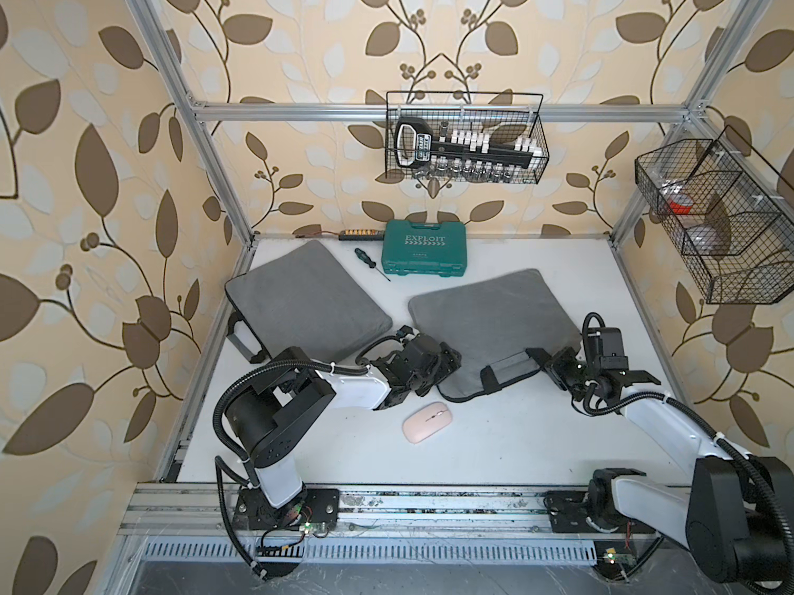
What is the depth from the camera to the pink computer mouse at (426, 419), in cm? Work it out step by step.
Edges: (402, 432), (451, 406)
True span ≈ 12.2 cm
Apparent span = sqrt((451 - 402)^2 + (432 - 406)^2) = 55 px
Focal length ≈ 390 px
Depth = focal length * true span / apparent span = 390 * 12.2 / 55 = 86.5 cm
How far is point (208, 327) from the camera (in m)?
1.075
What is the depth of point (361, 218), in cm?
121.6
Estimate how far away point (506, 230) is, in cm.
125.3
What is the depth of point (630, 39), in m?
0.825
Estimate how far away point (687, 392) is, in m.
0.960
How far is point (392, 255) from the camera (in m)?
1.125
